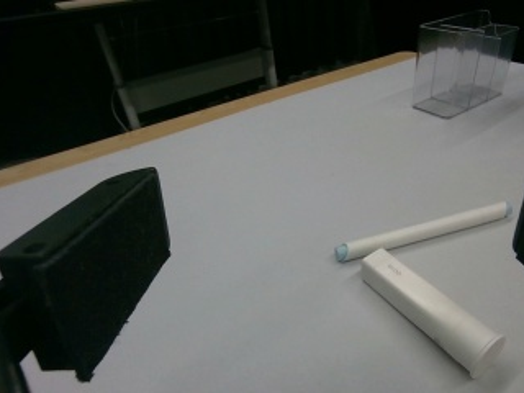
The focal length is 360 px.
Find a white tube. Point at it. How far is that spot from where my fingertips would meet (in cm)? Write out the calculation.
Where the fingertips would meet: pixel (346, 203), depth ≈ 11.2 cm
White tube: pixel (457, 331), depth ≈ 18.7 cm
Ahead = object depth - fingertip depth = 18.7 - 11.2 = 7.5 cm
Right of the fingertips ≈ 6.6 cm
Down from the fingertips ≈ 6.9 cm
Total distance = sqrt(ahead^2 + right^2 + down^2) = sqrt(7.5^2 + 6.6^2 + 6.9^2) = 12.1 cm
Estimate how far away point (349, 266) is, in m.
0.258
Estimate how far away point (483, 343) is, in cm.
17.8
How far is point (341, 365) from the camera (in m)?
0.198
